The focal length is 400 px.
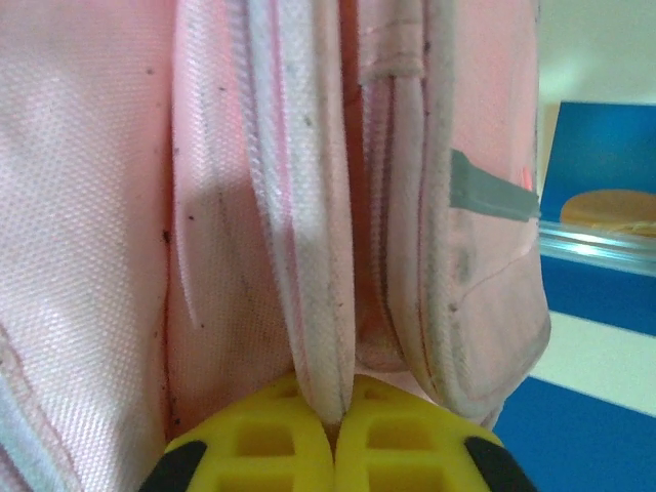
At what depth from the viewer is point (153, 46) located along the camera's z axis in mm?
65

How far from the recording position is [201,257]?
7.4 centimetres

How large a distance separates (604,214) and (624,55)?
0.889 feet

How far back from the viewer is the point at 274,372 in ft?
0.278

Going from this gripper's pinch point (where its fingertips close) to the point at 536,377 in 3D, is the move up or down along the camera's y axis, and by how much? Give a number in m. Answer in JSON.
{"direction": "down", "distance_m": 0.162}

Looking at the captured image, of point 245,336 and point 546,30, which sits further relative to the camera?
point 546,30

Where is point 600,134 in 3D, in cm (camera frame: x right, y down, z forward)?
(33.4, -13.6, 49.0)

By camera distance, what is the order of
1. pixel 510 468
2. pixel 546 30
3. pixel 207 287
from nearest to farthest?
pixel 510 468
pixel 207 287
pixel 546 30

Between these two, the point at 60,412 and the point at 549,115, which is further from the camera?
the point at 549,115

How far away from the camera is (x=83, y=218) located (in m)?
0.061

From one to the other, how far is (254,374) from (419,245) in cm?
4.4

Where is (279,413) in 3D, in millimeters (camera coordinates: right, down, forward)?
(-9, 30, 72)

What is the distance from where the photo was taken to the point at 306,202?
0.060 meters

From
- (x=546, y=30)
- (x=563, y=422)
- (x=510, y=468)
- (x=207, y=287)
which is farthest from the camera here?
(x=563, y=422)

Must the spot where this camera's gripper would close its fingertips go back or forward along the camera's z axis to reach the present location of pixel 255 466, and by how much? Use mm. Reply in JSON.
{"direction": "back", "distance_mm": 35}

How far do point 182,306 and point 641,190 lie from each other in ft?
2.123

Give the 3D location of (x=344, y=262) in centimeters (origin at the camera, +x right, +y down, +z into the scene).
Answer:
(0.3, 0.3, 6.4)

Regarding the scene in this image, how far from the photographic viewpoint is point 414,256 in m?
0.071

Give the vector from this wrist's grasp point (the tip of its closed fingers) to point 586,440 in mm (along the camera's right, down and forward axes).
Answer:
(348, 229, 446)

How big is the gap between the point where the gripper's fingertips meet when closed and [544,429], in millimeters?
598

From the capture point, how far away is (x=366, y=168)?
6.9 cm

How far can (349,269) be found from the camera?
0.214 ft

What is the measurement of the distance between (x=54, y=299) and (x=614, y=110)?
564 millimetres

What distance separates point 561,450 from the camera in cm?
54.2

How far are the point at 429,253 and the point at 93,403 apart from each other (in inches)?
2.49

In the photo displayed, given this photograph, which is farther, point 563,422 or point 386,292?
point 563,422
